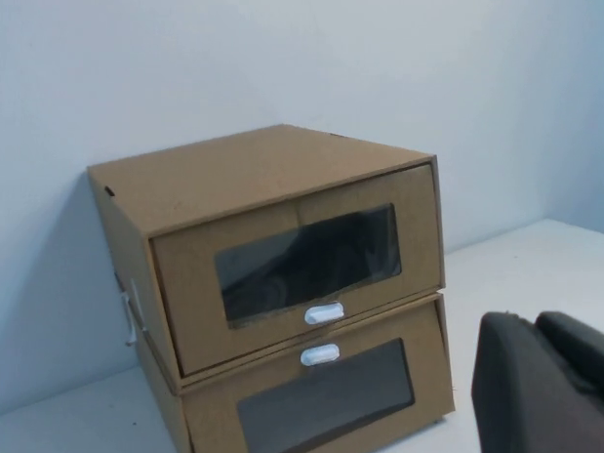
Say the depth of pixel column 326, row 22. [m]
0.797
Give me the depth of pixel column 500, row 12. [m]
0.917
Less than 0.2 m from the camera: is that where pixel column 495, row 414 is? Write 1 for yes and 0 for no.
1
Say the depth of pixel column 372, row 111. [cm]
86.4
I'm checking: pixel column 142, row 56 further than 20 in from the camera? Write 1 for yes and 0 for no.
1
